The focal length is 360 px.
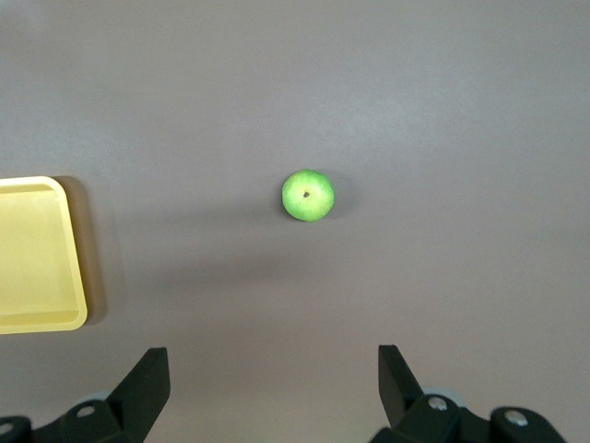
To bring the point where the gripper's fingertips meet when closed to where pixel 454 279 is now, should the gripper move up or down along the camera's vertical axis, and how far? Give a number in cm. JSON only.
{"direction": "down", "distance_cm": 3.2}

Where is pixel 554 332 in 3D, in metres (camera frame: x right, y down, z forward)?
(0.428, 0.182, 0.587)

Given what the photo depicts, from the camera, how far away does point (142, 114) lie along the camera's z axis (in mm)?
567

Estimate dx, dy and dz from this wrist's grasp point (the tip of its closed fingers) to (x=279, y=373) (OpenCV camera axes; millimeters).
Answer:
(-20, 205, 463)

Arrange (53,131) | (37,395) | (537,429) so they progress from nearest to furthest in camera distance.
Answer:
(537,429)
(53,131)
(37,395)

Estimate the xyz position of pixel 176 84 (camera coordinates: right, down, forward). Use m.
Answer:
(-0.189, -0.217, 0.557)

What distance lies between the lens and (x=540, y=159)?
0.54 meters

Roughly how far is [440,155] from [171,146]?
424 millimetres

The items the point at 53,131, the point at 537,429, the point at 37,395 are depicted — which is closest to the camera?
the point at 537,429

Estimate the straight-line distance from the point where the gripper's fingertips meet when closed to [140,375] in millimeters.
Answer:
60

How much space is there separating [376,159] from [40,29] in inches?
22.25

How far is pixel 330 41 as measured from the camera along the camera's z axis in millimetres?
534

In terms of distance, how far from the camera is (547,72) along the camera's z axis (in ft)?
1.72

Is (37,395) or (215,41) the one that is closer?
(215,41)

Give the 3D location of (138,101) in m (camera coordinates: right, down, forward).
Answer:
(-0.252, -0.194, 0.564)

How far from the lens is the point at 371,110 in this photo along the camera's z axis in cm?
54.7

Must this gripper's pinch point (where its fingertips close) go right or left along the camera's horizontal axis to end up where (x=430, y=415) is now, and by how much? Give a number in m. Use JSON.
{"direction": "right", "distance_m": 0.048}

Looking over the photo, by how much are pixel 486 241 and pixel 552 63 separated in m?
0.28

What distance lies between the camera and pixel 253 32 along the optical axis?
1.763 ft

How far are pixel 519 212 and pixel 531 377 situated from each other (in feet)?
0.94

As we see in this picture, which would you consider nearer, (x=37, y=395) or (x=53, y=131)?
(x=53, y=131)

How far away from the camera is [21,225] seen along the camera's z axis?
0.60m

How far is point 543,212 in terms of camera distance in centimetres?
55.7

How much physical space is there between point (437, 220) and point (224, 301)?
377 mm

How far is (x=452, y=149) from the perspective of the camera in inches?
21.63

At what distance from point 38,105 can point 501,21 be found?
2.393 ft
